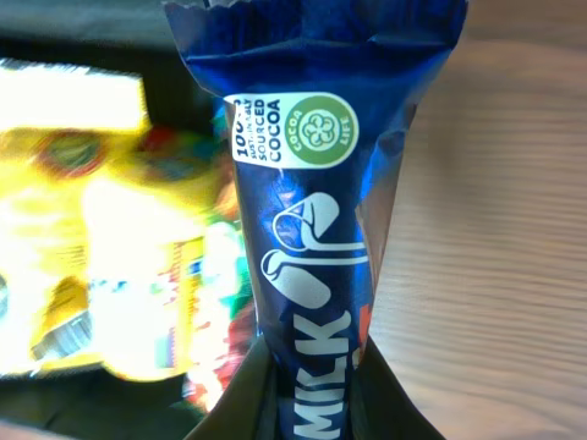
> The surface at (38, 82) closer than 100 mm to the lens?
Nope
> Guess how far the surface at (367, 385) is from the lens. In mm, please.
Approx. 70 mm
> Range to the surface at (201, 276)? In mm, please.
Approx. 163 mm
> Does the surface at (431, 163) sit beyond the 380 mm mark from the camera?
Nope
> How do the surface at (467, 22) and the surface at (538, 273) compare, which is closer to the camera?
The surface at (467, 22)
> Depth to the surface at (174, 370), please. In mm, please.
Approx. 174 mm
